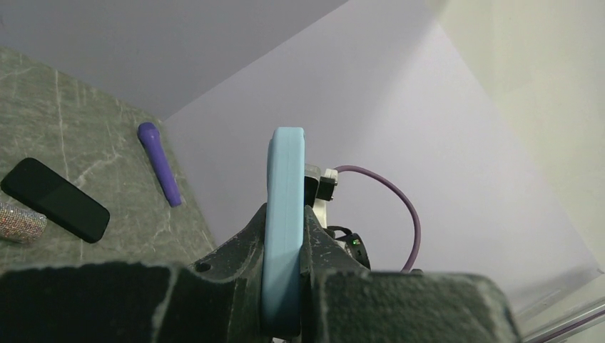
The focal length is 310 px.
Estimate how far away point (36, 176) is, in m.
0.449
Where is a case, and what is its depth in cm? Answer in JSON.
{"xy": [285, 207], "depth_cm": 10.1}
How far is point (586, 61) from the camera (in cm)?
86.8
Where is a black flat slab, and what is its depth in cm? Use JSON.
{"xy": [53, 201], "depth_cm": 45.4}
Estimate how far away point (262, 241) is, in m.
0.097
